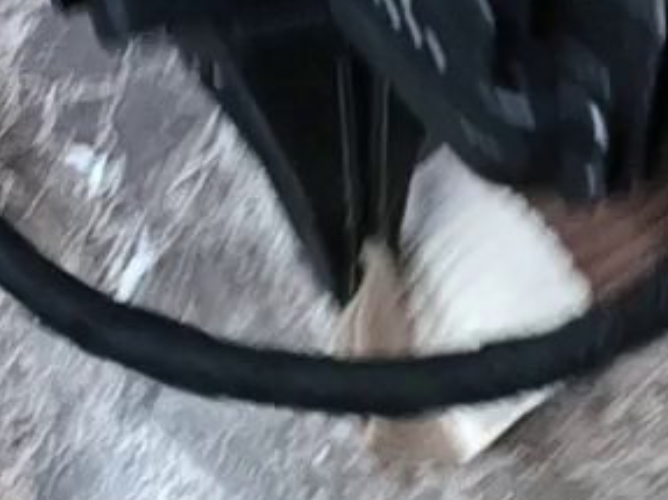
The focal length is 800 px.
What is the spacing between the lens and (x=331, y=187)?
6.34 inches

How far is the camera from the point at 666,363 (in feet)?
0.55

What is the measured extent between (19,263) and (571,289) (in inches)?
4.96

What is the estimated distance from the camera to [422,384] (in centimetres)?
8.1

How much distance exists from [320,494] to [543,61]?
13.1cm

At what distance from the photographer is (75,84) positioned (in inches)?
10.78

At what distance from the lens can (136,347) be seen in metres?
0.09

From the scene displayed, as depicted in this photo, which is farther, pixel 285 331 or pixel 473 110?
pixel 285 331

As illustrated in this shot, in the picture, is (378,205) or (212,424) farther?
(212,424)

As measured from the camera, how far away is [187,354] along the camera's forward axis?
88mm

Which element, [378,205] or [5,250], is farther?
[378,205]

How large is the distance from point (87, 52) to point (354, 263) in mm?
162

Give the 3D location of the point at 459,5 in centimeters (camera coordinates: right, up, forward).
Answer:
(1.2, 2.3, 7.1)

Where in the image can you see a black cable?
(289,375)

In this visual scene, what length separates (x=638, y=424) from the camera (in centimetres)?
16.2

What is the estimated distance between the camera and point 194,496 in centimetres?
18.4

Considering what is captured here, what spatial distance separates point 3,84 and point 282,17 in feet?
0.65

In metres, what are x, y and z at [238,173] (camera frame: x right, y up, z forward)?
(-0.028, 0.022, 0.229)
